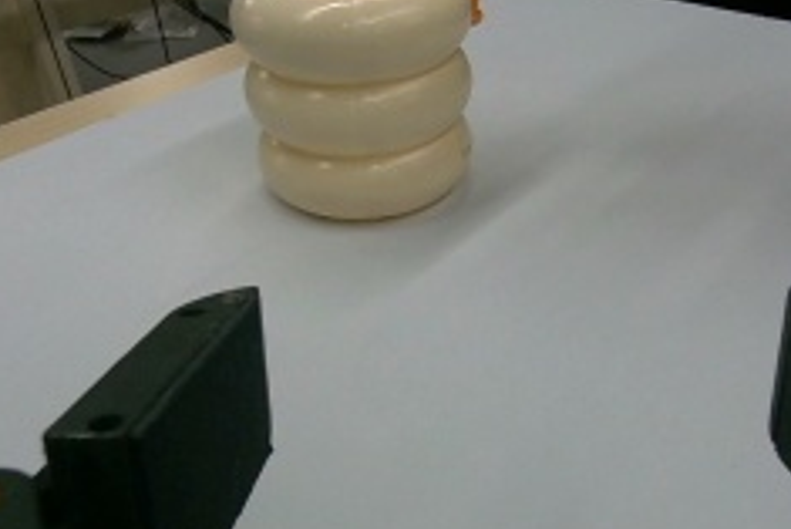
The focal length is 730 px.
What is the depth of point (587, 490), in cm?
22.2
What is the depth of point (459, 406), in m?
0.249
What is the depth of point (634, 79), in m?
0.467
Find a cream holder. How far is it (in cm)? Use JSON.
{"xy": [358, 82], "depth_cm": 29.1}
